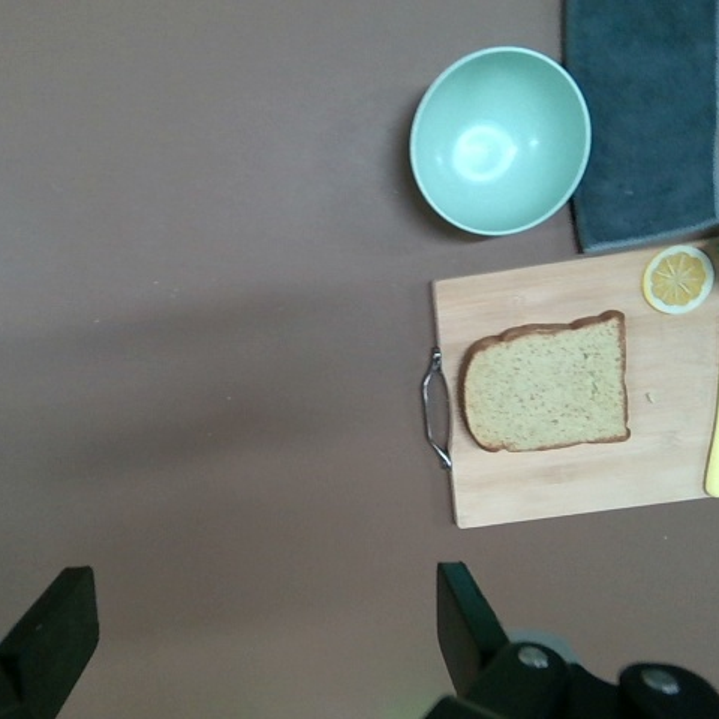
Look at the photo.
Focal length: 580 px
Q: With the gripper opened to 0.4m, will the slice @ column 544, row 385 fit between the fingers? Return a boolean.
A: True
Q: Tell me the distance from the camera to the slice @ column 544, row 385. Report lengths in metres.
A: 0.501m from the camera.
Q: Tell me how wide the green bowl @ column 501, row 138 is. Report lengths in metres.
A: Around 0.131m across.
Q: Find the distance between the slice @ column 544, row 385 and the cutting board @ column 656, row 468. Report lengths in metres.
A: 0.141m or so.
